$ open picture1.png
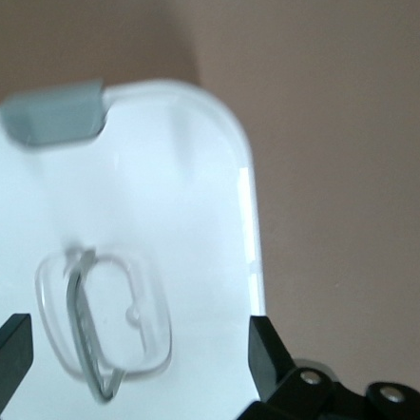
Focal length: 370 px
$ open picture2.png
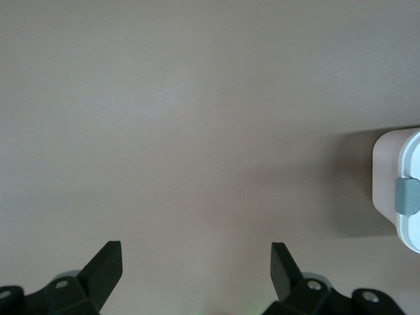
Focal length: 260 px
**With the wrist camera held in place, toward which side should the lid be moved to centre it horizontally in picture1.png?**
right

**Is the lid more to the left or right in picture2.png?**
right

